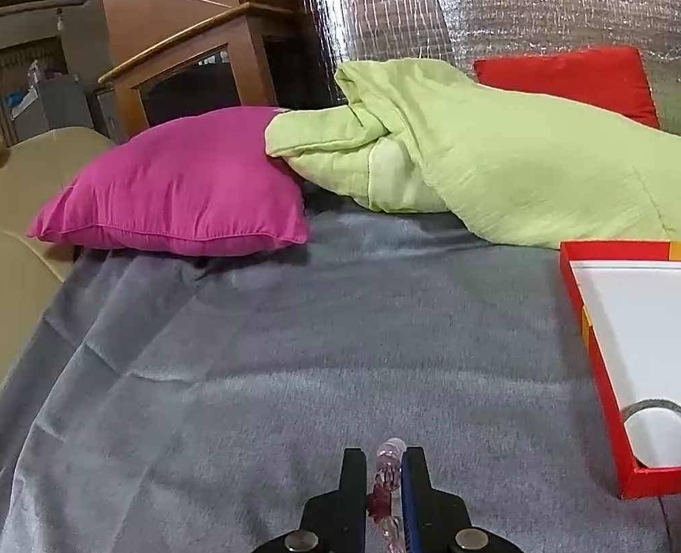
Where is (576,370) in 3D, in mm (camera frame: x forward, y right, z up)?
(271, 176, -65)

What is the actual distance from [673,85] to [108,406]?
1.27 m

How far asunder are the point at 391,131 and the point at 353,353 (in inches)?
10.82

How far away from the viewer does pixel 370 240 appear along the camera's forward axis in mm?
538

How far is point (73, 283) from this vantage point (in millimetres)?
519

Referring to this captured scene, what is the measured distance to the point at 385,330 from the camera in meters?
0.37

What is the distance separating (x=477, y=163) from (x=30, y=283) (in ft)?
1.99

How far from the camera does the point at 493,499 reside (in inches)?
7.76

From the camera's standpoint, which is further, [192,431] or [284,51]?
[284,51]

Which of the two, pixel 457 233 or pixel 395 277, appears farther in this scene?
pixel 457 233

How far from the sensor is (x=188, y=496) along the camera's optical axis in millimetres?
249

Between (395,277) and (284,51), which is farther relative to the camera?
(284,51)

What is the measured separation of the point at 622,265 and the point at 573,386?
182 millimetres

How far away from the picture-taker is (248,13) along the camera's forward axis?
30.01 inches

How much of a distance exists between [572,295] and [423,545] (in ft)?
1.08

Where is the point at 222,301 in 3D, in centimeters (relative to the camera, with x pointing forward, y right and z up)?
(50.9, -14.8, -2.8)

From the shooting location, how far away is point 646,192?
37.3cm

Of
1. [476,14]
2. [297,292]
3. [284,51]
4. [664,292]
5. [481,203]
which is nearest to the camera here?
[664,292]

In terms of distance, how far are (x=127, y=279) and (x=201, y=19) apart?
658 millimetres

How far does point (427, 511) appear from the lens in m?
0.08

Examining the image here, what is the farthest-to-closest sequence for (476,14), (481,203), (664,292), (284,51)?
(284,51) → (476,14) → (481,203) → (664,292)

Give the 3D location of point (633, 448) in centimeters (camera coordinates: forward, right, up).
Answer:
(19.1, 17.9, -9.7)

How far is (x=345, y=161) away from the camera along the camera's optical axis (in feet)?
1.61
